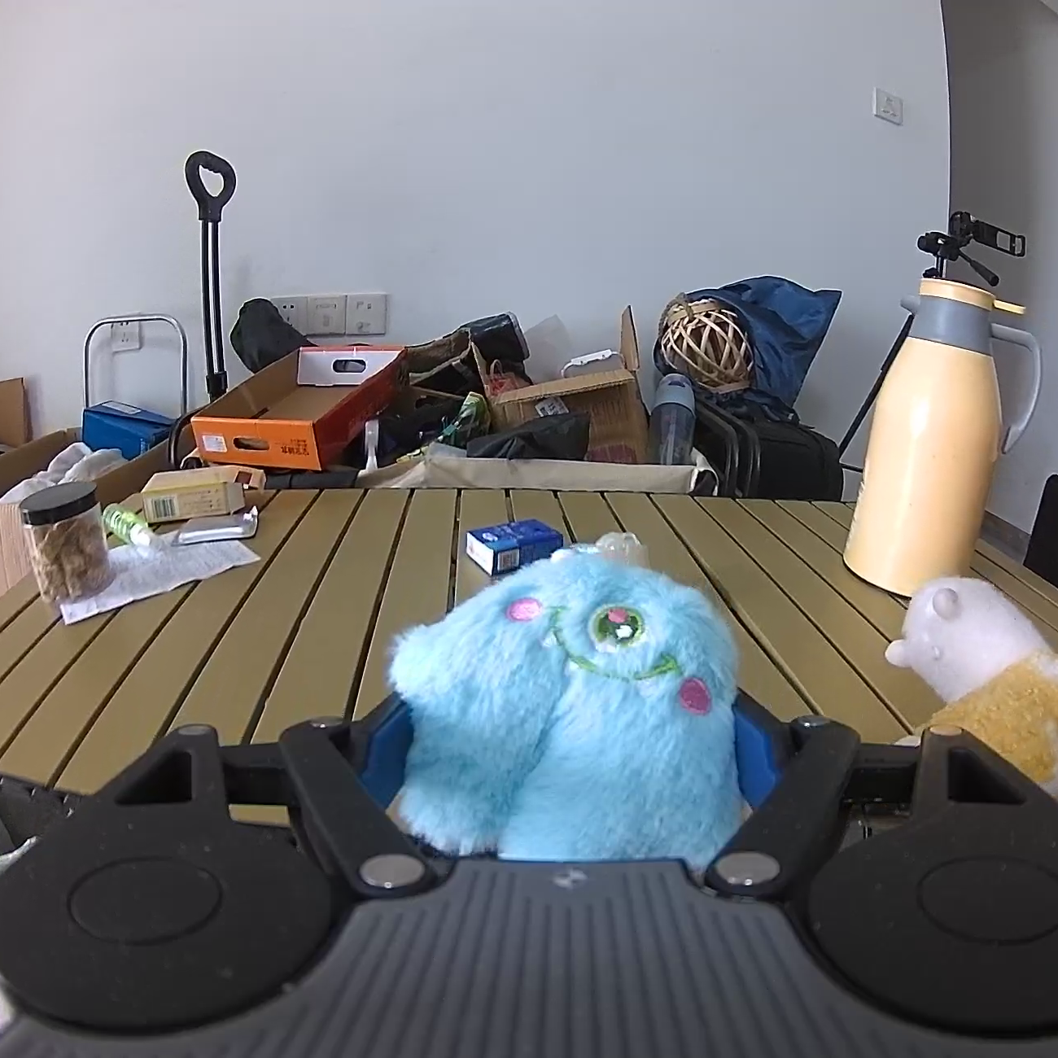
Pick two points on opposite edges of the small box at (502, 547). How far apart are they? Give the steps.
True size ≈ 8.8 cm
Edge pixels: (468, 555), (562, 536)
Apparent size = sqrt((562 - 468)^2 + (555 - 536)^2) = 96 px
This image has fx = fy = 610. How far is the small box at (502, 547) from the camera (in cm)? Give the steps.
Distance from the camera = focal length * true size / apparent size = 610 * 8.8 / 96 = 55.9 cm
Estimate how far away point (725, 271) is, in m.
1.23
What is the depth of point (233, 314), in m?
1.11
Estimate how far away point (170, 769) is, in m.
0.08
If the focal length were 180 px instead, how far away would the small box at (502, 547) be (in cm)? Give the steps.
Distance from the camera = focal length * true size / apparent size = 180 * 8.8 / 96 = 16.5 cm
